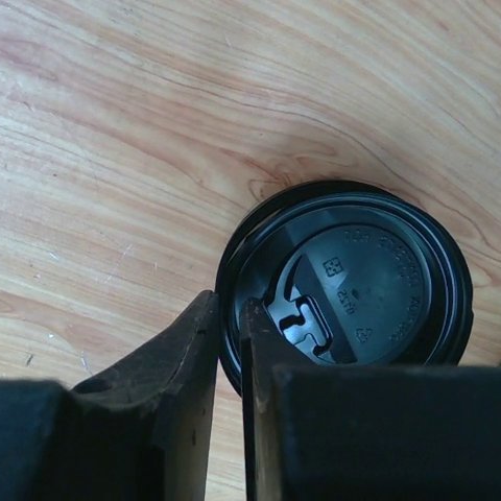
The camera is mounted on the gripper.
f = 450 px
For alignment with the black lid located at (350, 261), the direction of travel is right.
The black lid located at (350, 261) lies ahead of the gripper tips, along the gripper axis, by 1.9 cm.
